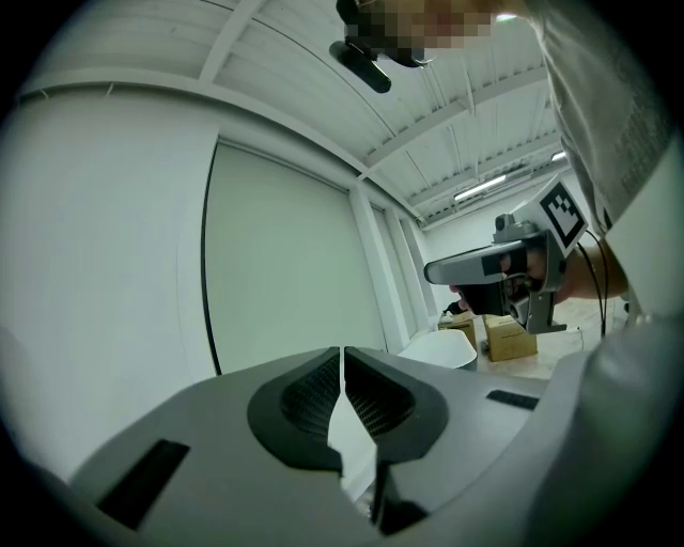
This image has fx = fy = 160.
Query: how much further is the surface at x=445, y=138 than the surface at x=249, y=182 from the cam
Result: It's 1.9 ft deeper.
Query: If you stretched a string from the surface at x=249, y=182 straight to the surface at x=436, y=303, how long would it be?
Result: Close to 11.5 ft.
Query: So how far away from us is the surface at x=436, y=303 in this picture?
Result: Approximately 9.7 ft.
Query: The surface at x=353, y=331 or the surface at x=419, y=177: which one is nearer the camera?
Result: The surface at x=353, y=331 is nearer the lens.
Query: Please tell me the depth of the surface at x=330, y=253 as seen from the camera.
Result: Roughly 4.5 ft.
